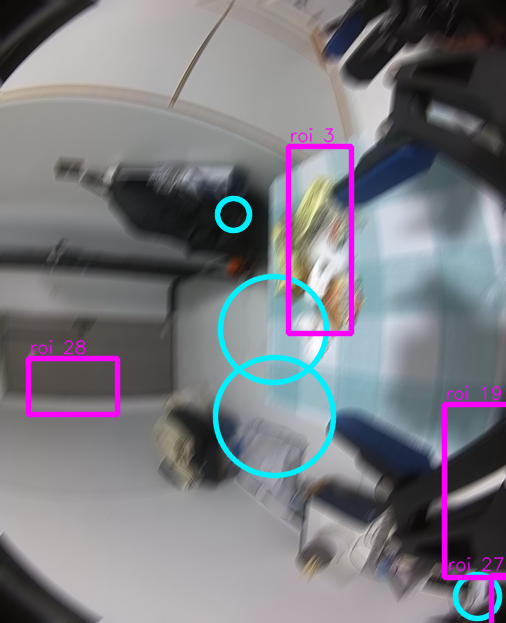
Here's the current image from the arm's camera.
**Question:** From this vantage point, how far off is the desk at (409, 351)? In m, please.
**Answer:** 0.229 m

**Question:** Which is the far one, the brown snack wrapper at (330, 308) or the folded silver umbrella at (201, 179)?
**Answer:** the folded silver umbrella

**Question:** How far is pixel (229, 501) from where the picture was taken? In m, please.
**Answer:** 0.925 m

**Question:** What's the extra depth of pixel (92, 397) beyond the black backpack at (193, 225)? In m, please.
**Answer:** 1.405 m

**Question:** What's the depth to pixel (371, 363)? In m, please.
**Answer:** 0.270 m

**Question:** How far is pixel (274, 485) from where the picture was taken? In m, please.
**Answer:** 0.813 m

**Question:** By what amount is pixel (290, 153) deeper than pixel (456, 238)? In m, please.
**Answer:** 0.259 m

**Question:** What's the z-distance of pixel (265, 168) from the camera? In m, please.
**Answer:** 0.486 m

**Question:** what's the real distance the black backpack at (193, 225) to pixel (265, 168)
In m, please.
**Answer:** 0.212 m

